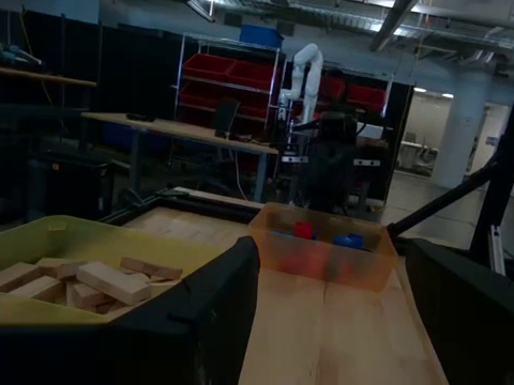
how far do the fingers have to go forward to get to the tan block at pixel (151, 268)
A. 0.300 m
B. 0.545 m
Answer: A
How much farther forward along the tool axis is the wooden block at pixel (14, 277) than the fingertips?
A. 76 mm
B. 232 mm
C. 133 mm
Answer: B
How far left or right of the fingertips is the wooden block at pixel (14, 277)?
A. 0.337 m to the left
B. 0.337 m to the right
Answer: A
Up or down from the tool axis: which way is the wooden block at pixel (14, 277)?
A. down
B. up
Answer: A
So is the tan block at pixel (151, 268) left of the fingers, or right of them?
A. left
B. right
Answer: A
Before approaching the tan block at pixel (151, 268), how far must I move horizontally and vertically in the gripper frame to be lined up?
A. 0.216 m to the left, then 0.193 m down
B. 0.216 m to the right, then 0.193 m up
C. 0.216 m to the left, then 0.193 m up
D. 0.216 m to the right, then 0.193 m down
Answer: A
